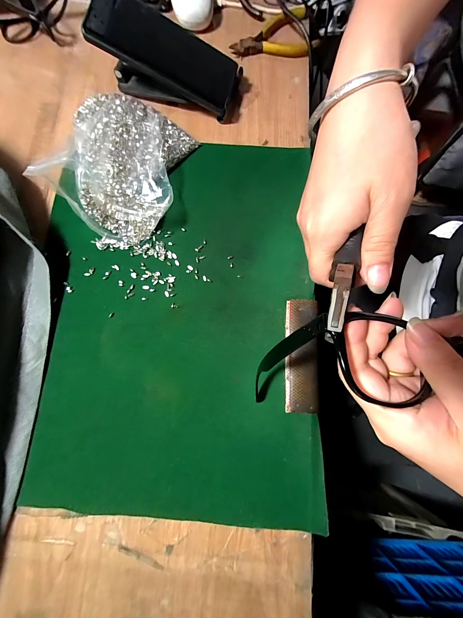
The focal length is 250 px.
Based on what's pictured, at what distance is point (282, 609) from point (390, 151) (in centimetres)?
37.1

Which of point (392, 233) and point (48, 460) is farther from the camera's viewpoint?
point (48, 460)

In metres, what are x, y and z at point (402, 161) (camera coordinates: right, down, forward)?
(0.086, -0.074, 0.125)

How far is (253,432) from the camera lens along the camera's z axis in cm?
25.5

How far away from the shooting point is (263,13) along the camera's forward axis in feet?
1.186

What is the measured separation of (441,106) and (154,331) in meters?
1.731

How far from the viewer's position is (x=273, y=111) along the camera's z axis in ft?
1.091

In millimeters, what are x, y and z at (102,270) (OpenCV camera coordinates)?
(-149, -45, 286)

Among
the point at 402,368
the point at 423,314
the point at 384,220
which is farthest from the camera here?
the point at 423,314

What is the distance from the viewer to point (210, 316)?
10.96 inches

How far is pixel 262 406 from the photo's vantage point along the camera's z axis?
0.260 metres

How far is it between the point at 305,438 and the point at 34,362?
0.292 meters

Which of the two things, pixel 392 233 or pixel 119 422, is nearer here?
pixel 392 233

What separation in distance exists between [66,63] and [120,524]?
574 millimetres

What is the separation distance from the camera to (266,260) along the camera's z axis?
29.0cm

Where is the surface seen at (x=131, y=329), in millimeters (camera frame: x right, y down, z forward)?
(-111, 22, 275)

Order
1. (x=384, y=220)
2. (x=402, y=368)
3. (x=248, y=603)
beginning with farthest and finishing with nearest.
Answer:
(x=248, y=603)
(x=402, y=368)
(x=384, y=220)

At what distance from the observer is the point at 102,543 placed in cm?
23.6

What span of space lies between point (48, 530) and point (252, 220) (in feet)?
1.259

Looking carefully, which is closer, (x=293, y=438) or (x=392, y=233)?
(x=392, y=233)

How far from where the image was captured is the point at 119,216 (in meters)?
0.295

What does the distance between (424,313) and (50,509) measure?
447 millimetres

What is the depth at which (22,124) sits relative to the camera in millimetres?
326
